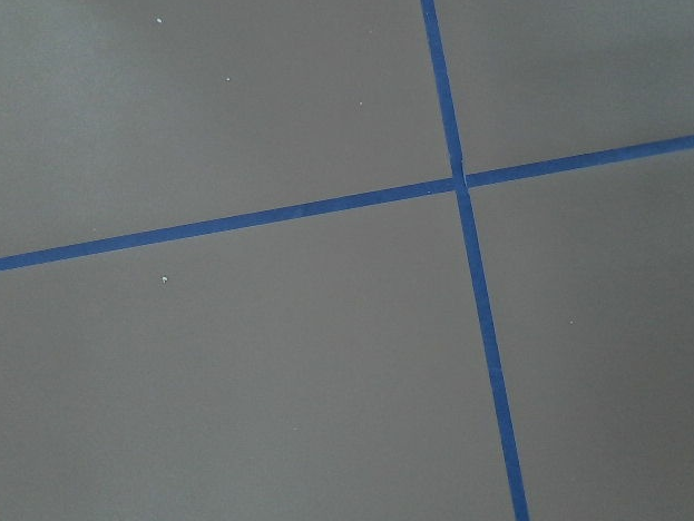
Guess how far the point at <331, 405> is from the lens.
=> About 383 mm.
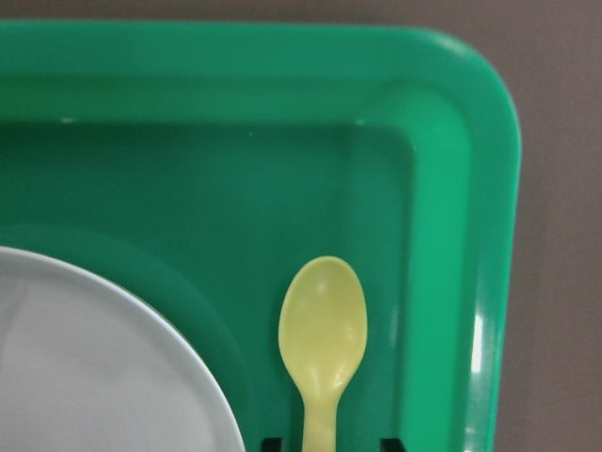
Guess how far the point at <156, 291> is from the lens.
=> About 171 mm.
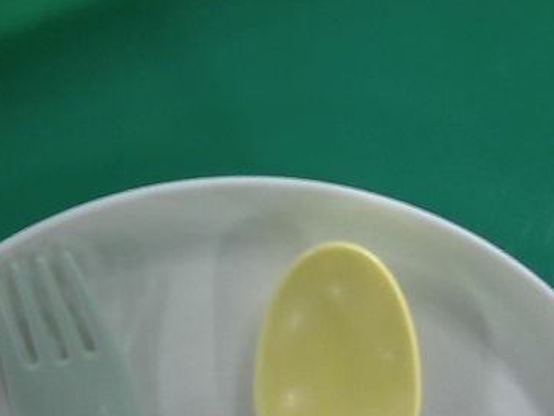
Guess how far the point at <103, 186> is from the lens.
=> About 156 mm.
